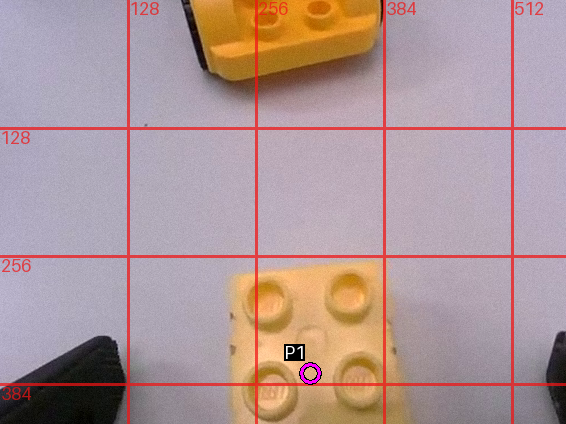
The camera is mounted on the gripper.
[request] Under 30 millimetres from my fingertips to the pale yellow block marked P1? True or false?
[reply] True.
